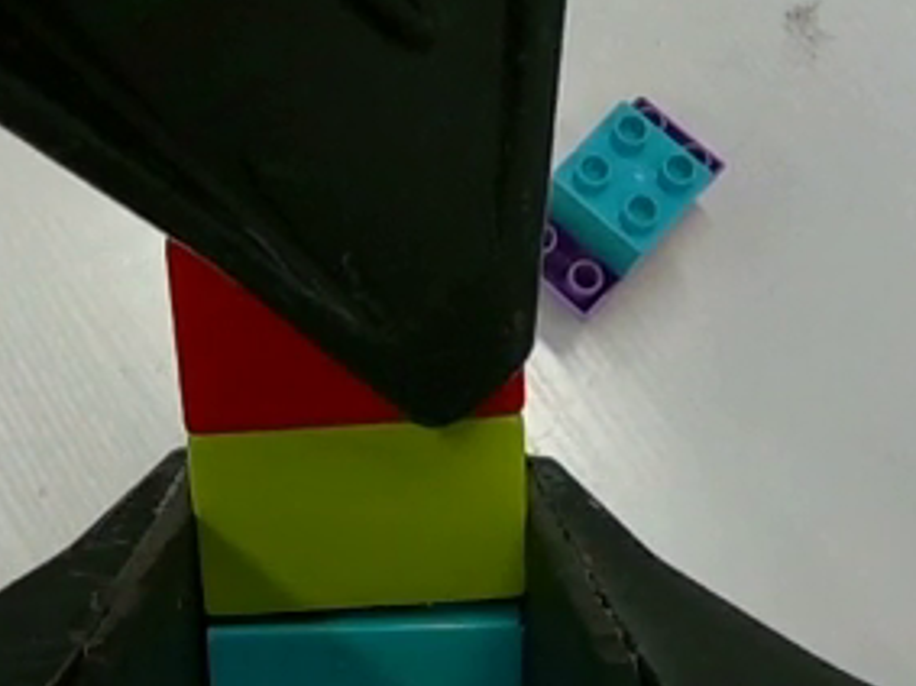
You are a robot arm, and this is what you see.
Input: Which of the purple brick located at (577,276) or the lime brick located at (325,516) would a right-to-left scan of the image pass over second?
Output: the lime brick
Input: If the arm adds an item to the right end of the row formed by the lime brick located at (325,516) and the purple brick located at (577,276), which one does it go next to, the lime brick located at (325,516) or the purple brick located at (577,276)?
Output: the purple brick
